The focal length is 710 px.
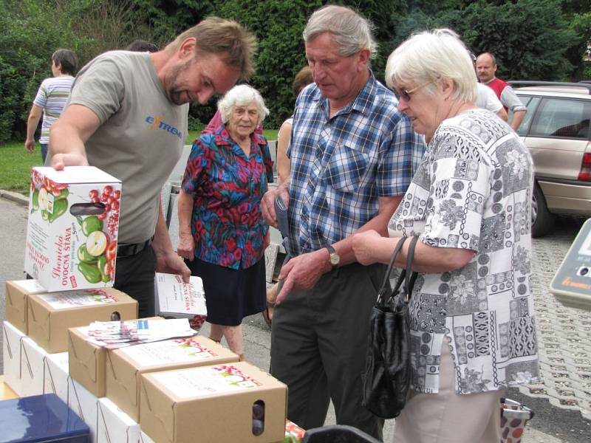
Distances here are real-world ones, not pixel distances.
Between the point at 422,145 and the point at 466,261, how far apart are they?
757 mm

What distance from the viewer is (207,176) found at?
4172mm

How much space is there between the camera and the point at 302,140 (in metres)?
2.85

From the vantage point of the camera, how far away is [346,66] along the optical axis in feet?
8.68

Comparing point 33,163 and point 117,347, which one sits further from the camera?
point 33,163

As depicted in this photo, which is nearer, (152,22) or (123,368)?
(123,368)

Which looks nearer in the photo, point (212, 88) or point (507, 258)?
point (507, 258)

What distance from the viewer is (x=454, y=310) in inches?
81.7

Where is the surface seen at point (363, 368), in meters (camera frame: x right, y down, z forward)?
(0.26, 0.57, 2.75)

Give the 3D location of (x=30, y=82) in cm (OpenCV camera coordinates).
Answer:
(-701, -369, 1888)

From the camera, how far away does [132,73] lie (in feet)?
9.05

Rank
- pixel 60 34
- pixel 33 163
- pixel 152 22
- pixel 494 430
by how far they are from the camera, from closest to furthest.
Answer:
pixel 494 430 < pixel 33 163 < pixel 60 34 < pixel 152 22

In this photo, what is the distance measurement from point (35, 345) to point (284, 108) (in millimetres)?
21713

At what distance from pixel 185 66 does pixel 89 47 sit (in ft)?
63.2

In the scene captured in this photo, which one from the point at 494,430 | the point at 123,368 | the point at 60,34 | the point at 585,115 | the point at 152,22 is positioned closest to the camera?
the point at 123,368

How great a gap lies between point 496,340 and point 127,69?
66.2 inches

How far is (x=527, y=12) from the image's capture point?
22.8m

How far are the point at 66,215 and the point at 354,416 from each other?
1.34 metres

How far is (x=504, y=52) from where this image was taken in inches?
908

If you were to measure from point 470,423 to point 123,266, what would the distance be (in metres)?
1.55

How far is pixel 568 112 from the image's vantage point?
8375mm

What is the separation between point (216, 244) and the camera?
4.25m

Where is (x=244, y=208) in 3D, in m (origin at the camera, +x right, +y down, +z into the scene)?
(-0.30, -0.08, 4.23)
